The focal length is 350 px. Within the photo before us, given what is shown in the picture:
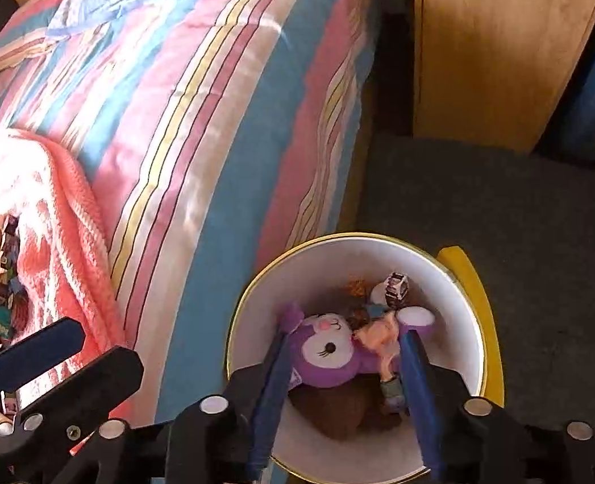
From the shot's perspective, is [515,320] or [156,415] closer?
[156,415]

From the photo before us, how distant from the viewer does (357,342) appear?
1.238 ft

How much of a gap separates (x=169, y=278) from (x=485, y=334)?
0.29 metres

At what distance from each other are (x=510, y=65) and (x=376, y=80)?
0.46 m

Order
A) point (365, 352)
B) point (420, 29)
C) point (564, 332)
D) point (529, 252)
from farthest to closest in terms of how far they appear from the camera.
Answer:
point (529, 252), point (564, 332), point (420, 29), point (365, 352)

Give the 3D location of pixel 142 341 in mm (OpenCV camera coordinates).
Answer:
(-140, 86, 284)

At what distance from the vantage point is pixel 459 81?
64.1 cm

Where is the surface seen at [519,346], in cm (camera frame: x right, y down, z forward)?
(47.8, 22.7, 63.1)

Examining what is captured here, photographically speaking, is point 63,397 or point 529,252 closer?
point 63,397

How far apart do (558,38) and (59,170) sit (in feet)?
2.68

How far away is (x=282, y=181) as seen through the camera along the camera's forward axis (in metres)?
0.39

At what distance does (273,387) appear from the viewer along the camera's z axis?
0.09 m

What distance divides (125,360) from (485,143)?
935mm

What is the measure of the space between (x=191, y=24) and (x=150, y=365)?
0.44 m

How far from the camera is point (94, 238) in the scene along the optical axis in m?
0.30

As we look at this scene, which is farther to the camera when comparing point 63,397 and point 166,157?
point 166,157

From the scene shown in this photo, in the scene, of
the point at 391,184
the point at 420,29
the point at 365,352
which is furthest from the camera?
the point at 391,184

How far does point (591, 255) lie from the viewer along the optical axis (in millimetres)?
638

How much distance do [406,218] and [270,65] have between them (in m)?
0.53

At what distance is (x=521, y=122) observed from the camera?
26.90 inches

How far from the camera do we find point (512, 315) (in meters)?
0.66

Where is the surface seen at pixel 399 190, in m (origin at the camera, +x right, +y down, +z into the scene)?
(0.245, -0.128, 0.826)

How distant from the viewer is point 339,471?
11.01 inches
